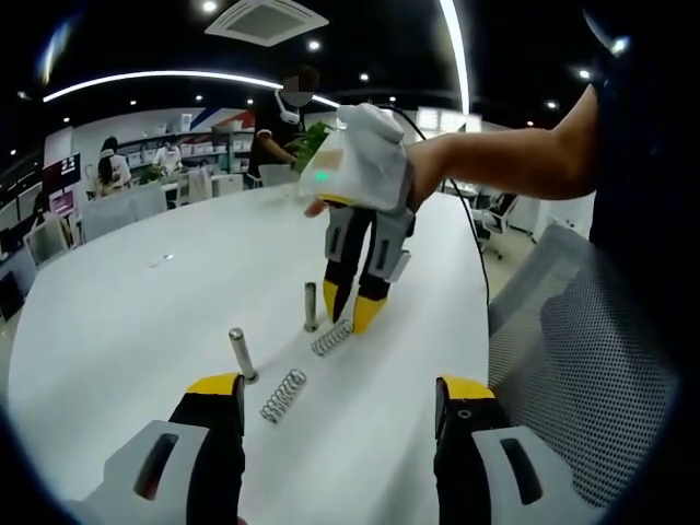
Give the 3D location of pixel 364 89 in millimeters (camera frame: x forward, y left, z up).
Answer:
(3744, -354, 3809)

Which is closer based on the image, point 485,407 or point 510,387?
point 485,407

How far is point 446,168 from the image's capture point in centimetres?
21.1

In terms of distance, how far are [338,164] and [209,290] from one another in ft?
0.891

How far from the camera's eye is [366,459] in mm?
125

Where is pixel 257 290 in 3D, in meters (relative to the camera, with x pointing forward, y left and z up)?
(0.313, 0.129, -0.027)

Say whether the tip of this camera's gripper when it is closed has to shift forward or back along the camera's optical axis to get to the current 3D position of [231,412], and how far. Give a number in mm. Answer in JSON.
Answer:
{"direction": "back", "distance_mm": 46}

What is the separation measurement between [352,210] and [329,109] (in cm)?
593.4

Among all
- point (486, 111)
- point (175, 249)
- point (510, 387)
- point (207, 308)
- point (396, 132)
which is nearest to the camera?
point (396, 132)

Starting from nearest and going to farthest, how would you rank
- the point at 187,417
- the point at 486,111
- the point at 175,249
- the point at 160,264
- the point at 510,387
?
the point at 187,417
the point at 510,387
the point at 160,264
the point at 175,249
the point at 486,111

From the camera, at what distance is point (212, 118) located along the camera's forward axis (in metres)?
3.410

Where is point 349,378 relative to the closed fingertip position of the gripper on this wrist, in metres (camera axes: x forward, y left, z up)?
(0.079, 0.002, -0.039)

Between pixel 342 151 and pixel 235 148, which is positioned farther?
pixel 235 148

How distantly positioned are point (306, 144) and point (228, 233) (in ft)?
1.470

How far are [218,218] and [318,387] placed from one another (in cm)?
68.2

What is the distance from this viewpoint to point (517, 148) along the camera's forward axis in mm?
187

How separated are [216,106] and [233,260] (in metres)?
5.144

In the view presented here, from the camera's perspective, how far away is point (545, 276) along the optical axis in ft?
0.739

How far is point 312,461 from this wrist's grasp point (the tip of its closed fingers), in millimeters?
81

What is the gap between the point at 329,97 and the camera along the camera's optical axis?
416.4cm

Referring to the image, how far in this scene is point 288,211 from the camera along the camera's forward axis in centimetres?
75.2

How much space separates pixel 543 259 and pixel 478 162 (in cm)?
16.3

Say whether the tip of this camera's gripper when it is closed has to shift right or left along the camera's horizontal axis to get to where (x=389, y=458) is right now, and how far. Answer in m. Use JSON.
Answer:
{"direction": "right", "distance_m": 0.027}

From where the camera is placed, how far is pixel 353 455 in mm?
128

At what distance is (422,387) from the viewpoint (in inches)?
7.34

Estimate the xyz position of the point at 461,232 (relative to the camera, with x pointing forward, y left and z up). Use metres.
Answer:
(0.686, -0.369, 0.127)

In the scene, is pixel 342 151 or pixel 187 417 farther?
pixel 342 151
